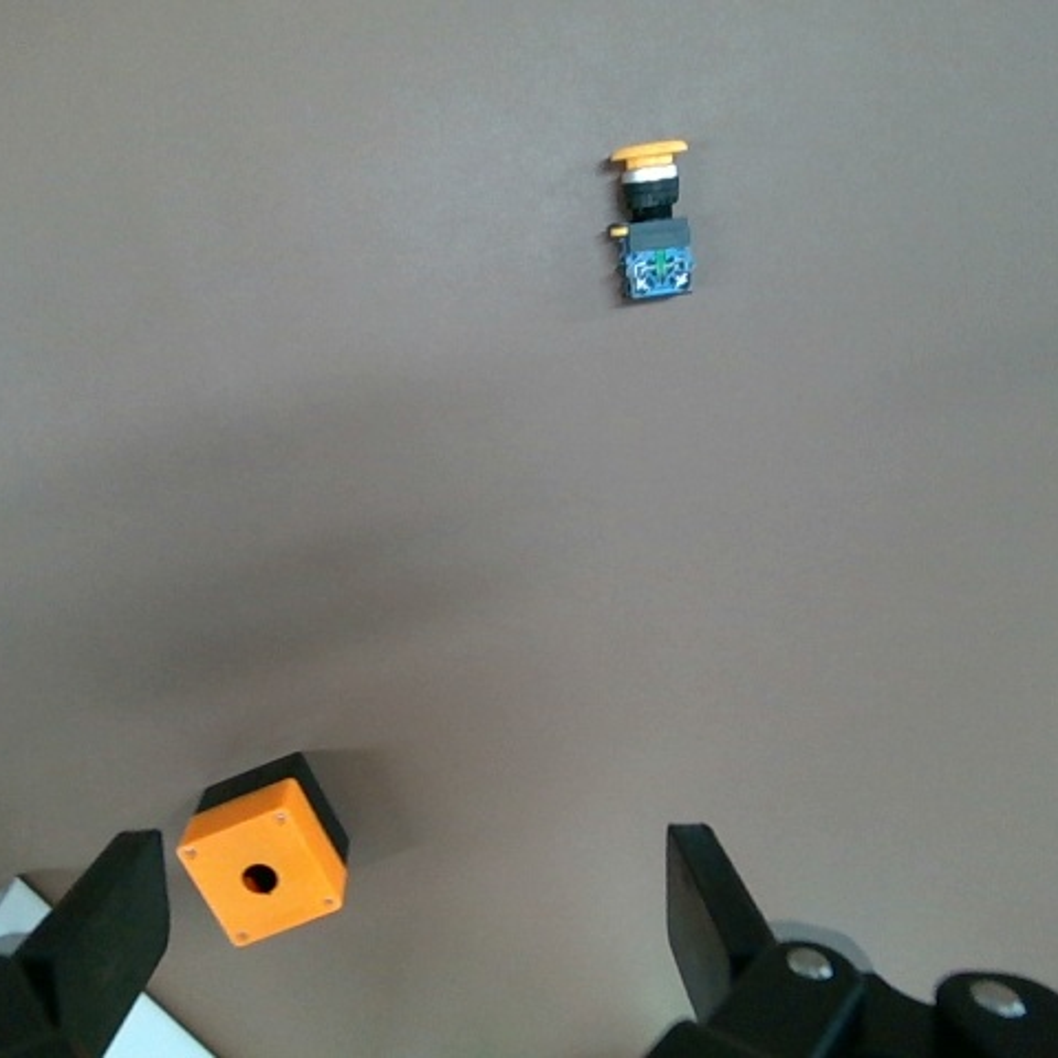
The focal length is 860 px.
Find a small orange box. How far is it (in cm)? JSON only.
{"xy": [263, 849], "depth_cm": 49.3}
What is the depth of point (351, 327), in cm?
47.5
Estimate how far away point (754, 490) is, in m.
0.51
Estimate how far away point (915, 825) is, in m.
0.58
